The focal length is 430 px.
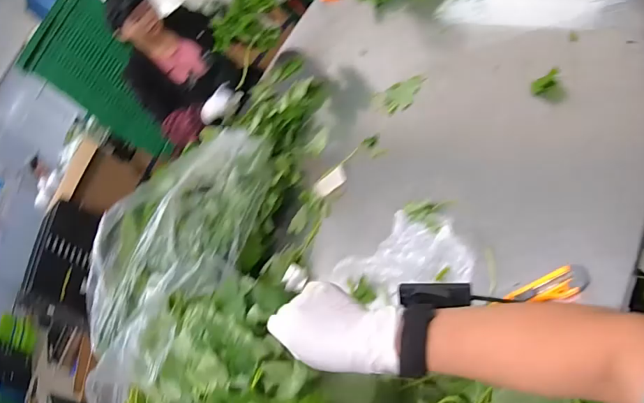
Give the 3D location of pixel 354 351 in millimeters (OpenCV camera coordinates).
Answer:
(25, 128, 352)

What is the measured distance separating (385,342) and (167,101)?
1339 mm

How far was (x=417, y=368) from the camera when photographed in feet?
1.071

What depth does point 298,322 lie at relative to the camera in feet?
1.275

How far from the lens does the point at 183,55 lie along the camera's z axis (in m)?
1.465

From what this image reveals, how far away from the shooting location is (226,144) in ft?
3.306

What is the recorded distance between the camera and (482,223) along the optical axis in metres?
0.609

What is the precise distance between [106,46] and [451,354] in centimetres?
256.3

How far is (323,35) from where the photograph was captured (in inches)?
53.35

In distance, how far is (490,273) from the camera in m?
0.563

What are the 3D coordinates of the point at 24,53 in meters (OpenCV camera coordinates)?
(-1.663, -0.790, 1.822)

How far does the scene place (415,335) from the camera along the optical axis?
329 millimetres

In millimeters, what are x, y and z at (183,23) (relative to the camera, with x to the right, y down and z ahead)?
(-563, -684, 1513)

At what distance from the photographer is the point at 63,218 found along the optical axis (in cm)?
211.8
